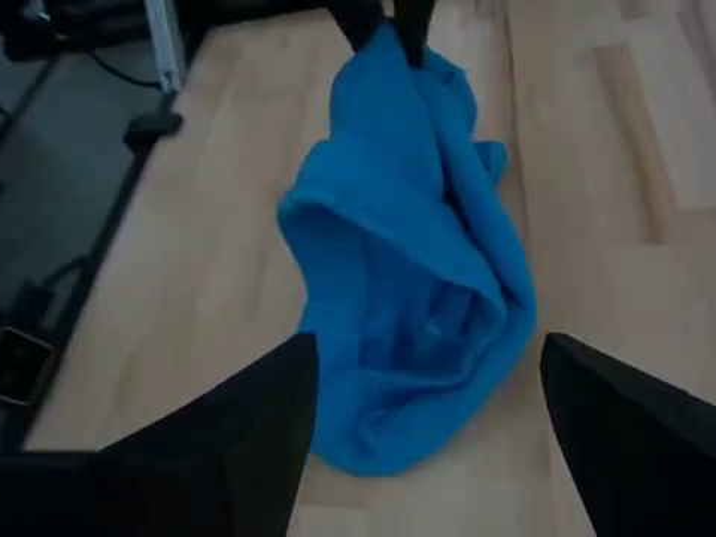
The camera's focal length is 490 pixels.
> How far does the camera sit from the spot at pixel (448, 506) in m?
around 0.241 m
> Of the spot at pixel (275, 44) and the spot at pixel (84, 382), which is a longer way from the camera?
the spot at pixel (275, 44)
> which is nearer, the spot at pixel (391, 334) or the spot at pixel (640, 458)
the spot at pixel (640, 458)
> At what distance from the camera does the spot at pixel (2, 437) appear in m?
around 0.334 m
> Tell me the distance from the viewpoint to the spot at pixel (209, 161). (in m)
around 0.438 m
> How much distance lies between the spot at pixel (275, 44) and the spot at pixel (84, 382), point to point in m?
around 0.370 m
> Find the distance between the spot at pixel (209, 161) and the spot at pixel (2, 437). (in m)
around 0.256 m
